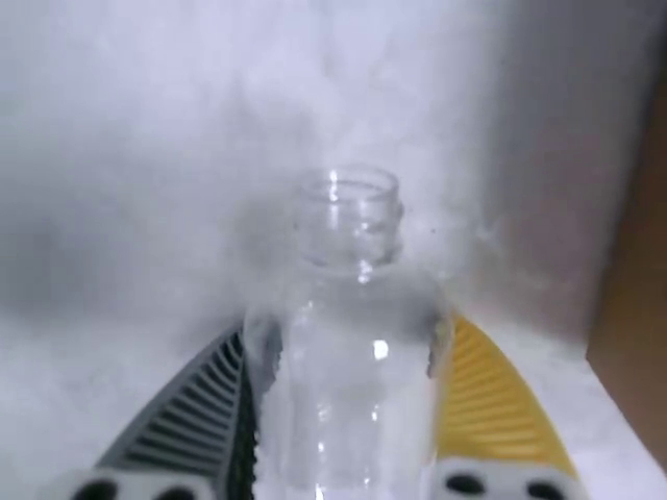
What distance is there between the open-necked bottle near (349, 261) and point (488, 199)? Tell me briefly.
About 41 millimeters, straight-line.
Is point (578, 194) at a shallower depth than the open-necked bottle near (349, 261)?
yes
What's the distance from my viewpoint to point (312, 234)? Answer in a sentence.
The depth is 128 millimeters.
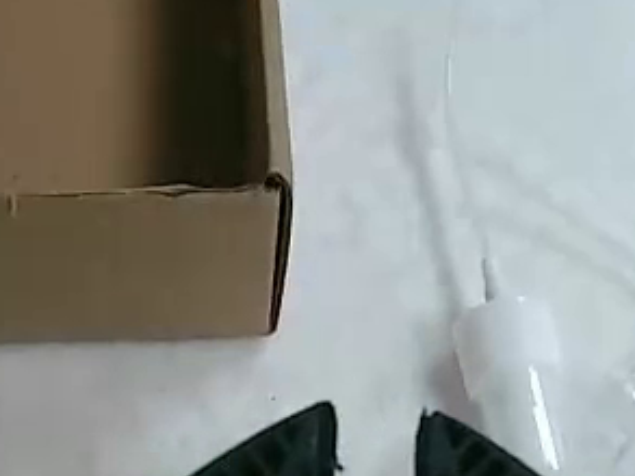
What distance is there between the long tube near (506, 353) and point (551, 133)? Tell me briefly.
About 87 millimeters, straight-line.
Is the long tube near (506, 353) at a shallower depth than point (551, 133)?
yes
What's the distance from my viewpoint to point (547, 345)? Answer in a sentence.
The depth is 216 millimeters.
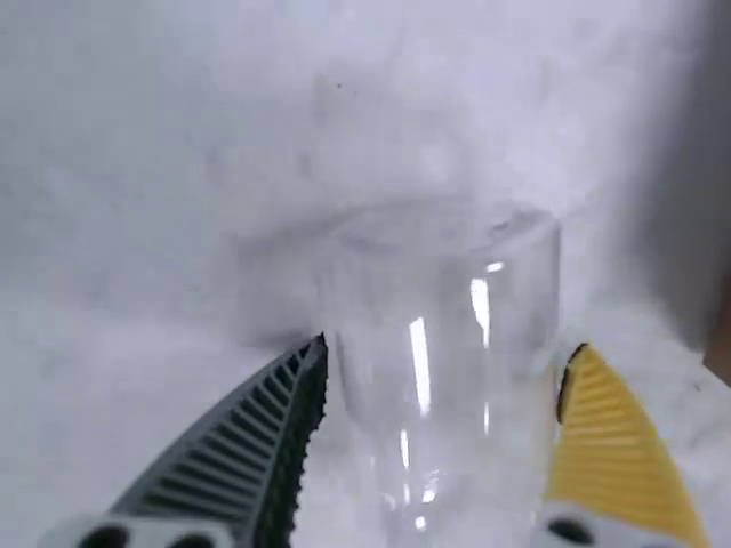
What distance is there between point (78, 208) and point (98, 224)? Tell me briefly.
About 6 millimeters, straight-line.
What's the distance from my viewpoint to point (128, 65)? Answer in a sentence.
The depth is 111 millimeters.
